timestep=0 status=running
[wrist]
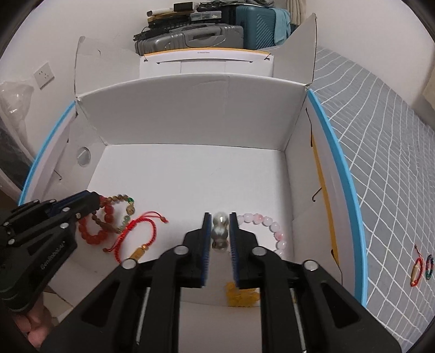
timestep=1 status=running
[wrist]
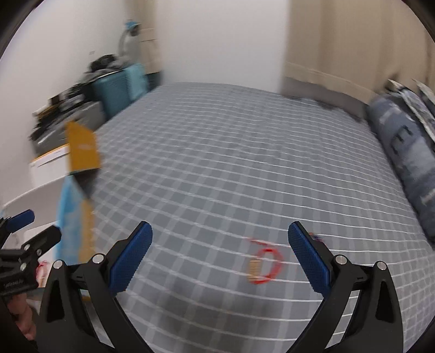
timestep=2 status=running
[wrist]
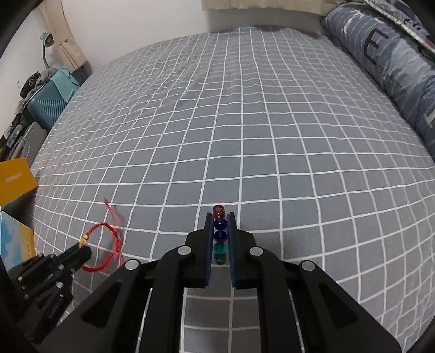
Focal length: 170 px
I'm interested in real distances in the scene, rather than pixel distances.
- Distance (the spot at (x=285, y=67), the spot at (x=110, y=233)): 58.9 centimetres
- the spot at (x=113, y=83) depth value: 55.9 centimetres
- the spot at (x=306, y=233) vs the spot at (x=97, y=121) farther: The spot at (x=97, y=121)
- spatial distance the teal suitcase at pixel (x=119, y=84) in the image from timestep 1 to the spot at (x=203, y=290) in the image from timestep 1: 106.1 centimetres
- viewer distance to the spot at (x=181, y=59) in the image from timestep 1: 91.9 centimetres
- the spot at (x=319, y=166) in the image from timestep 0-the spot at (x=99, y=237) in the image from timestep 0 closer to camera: The spot at (x=319, y=166) in the image from timestep 0
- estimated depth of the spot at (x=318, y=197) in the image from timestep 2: 18.6 centimetres
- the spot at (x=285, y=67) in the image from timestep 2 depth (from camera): 40.5 centimetres
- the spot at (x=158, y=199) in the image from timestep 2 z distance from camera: 22.3 centimetres
